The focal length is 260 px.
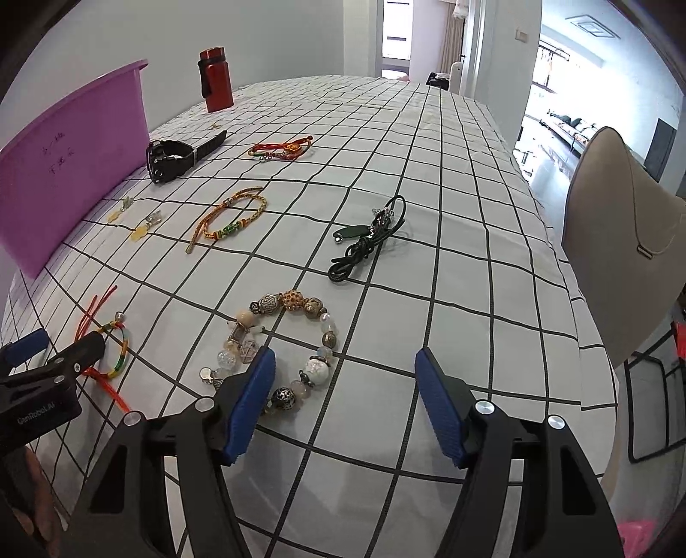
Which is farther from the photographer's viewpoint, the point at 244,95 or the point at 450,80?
the point at 450,80

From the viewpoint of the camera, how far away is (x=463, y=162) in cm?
26.5

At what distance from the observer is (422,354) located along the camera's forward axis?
110mm

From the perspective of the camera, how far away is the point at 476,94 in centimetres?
138.3

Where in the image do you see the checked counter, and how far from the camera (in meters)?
[428,206], 0.203 meters

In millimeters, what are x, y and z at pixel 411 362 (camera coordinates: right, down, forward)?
(33, 34, 123)

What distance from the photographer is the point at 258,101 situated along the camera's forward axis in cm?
49.7

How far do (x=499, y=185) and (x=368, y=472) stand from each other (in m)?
0.29

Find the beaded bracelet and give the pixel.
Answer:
[296, 343]

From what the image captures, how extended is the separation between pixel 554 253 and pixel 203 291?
278mm

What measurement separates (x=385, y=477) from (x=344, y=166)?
25.6 cm

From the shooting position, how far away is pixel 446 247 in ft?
0.56

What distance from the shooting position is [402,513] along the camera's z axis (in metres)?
0.08

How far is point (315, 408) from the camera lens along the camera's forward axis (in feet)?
0.36

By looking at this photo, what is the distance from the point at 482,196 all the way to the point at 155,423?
0.940 feet

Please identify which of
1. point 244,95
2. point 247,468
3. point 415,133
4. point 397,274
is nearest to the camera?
point 247,468

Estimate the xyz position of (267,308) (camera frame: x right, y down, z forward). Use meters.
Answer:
(-0.041, 0.008, 0.139)

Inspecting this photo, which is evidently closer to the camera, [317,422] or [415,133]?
[317,422]

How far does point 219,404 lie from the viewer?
0.07 metres
